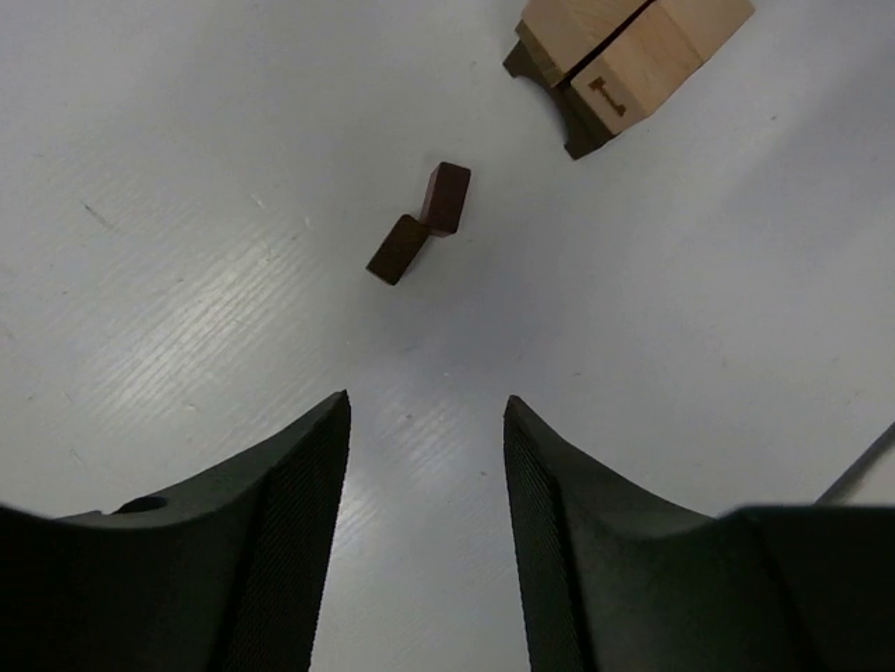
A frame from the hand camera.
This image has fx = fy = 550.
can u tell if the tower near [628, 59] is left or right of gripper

Right

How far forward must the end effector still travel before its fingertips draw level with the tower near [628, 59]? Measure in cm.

12.7 cm

